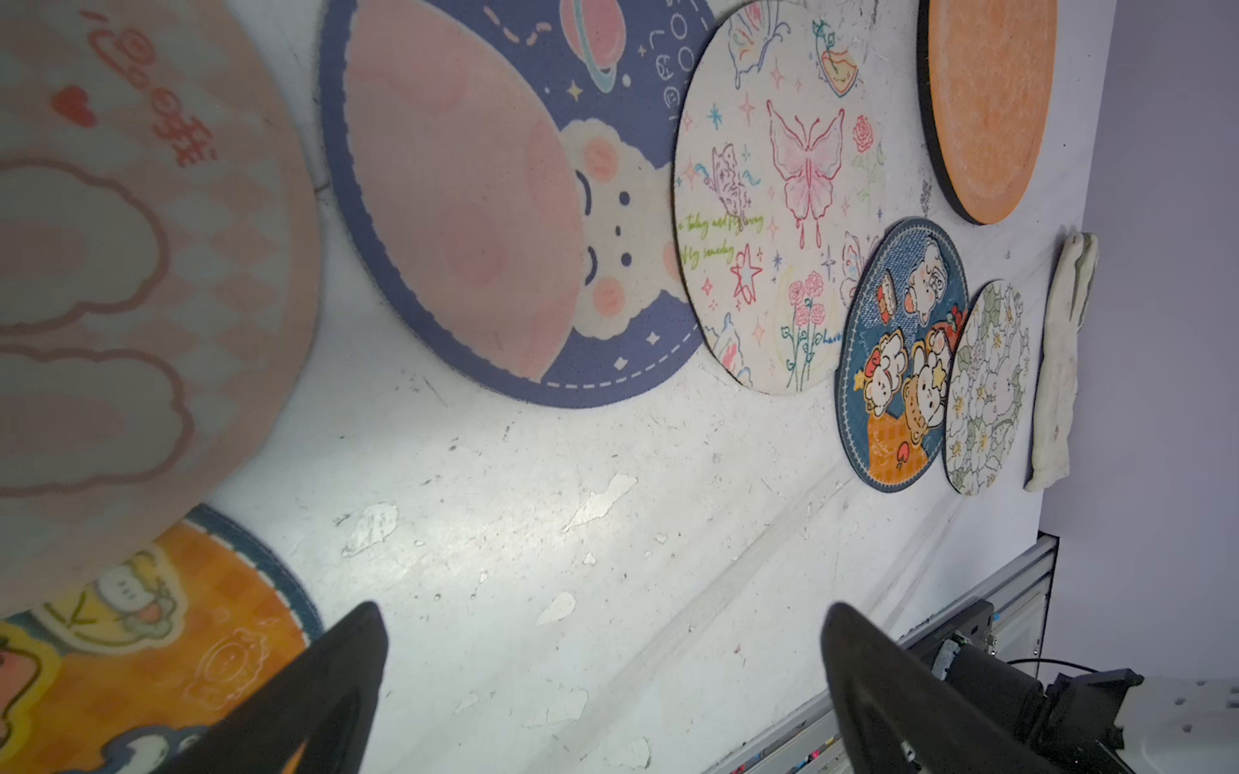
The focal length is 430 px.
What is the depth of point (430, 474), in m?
0.152
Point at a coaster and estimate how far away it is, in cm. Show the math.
Position in the image: (910, 310)
Opposite edges: (875, 487), (924, 219)
Apparent span = sqrt((924 - 875)^2 + (487 - 219)^2) = 272 px
Physical span: about 17.7 cm
Distance from the camera = focal length * physical span / apparent span = 430 * 17.7 / 272 = 28.0 cm
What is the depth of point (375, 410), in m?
0.141
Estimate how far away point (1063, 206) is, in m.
0.435
